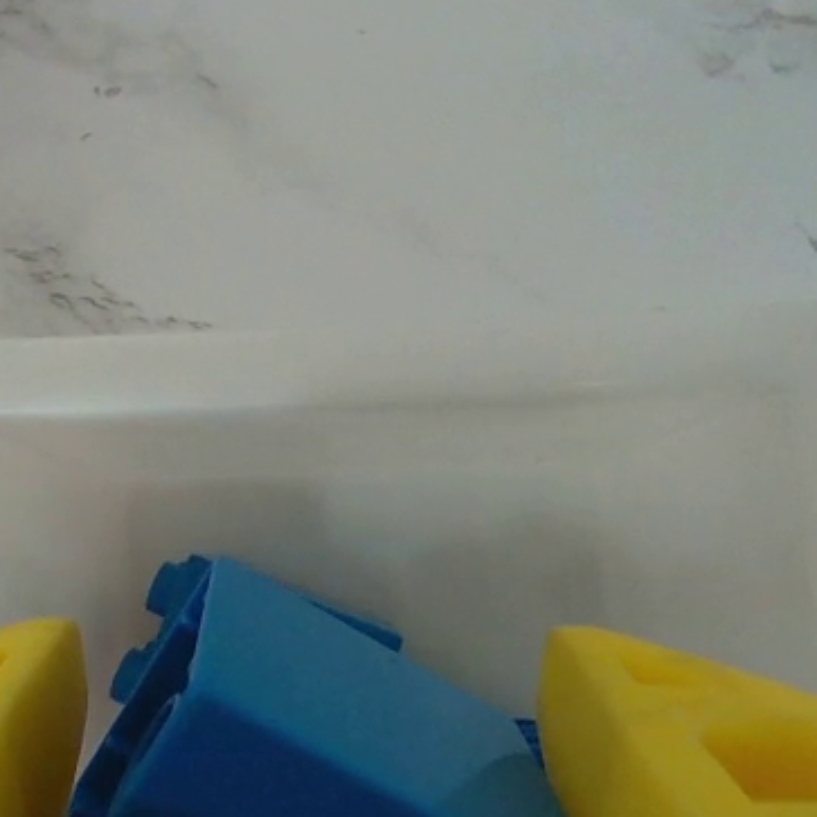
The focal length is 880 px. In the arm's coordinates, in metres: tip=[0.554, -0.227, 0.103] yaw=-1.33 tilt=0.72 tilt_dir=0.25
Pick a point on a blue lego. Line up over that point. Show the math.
Blue lego: at (291, 782)
Spot straight below the gripper: (314, 669)
Error right in the image ≈ -0.001 m
Error up in the image ≈ -0.005 m
Image right, in the arm's axes = (cos(yaw), sin(yaw)) = (cos(-1.33), sin(-1.33)) = (0.238, -0.971)
Image up, in the arm's axes = (-sin(yaw), cos(yaw)) = (0.971, 0.238)
Move = error right × image right + error up × image up = -0.001 × (0.238, -0.971) + (-0.005) × (0.971, 0.238) = (-0.005, 0.000) m
New position = tip + move = (0.554, -0.227) + (-0.005, 0.000) = (0.549, -0.227) m
Distance to move = √((-0.005)² + 0.000²) = 0.005 m
Lined up before moving (within 0.02 m)? 0.005 < 0.02, so yes
